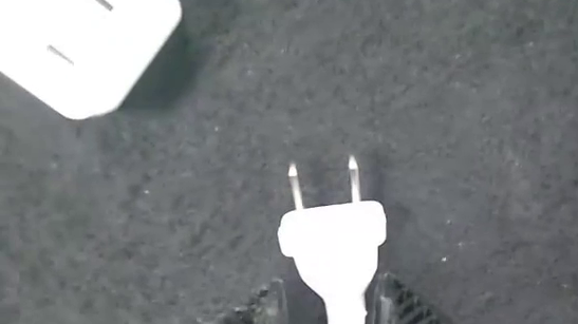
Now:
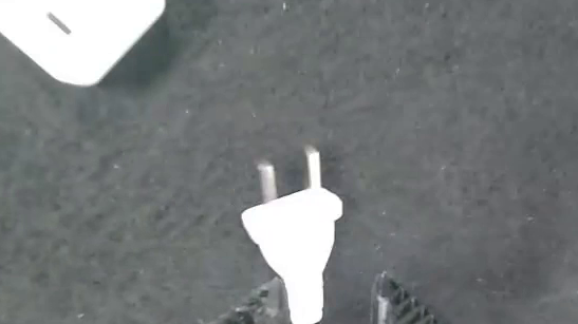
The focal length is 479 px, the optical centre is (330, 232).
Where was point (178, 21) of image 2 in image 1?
[197, 28]
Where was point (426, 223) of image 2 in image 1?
[495, 228]
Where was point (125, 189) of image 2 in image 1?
[159, 215]
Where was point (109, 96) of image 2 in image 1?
[132, 120]
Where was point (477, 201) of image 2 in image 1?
[556, 200]
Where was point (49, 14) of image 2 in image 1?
[49, 46]
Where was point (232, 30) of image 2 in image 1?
[259, 29]
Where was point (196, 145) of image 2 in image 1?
[229, 163]
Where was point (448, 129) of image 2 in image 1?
[521, 120]
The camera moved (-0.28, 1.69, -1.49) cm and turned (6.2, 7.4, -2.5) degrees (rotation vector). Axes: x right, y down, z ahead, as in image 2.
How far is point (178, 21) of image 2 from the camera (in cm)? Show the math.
Same point in image 1: (197, 28)
Lens distortion: small
Corrected for the turn = (197, 28) rotated by (-6.2, -7.4, 2.5) degrees = (143, 73)
Shift in y = 73 - 21 = 52 px
Pixels from centre = 73 - 232 = -159 px
Depth = (focal length * move down - pixels from centre * move ahead) / shift = (479 * 1.69 - (-159) * (-1.49)) / 52 = (809.51 - 236.91) / 52 = 572.6 / 52 = 11.0 cm
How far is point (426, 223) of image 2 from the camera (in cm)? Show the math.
Same point in image 1: (495, 228)
Lens distortion: small
Corrected for the turn = (495, 228) rotated by (-6.2, -7.4, 2.5) degrees = (428, 285)
Shift in y = 285 - 223 = 62 px
Pixels from centre = 285 - 232 = 53 px
Depth = (focal length * move down - pixels from centre * move ahead) / shift = (479 * 1.69 - 53 * (-1.49)) / 62 = (809.51 - (-78.97)) / 62 = 888.48 / 62 = 14.3 cm
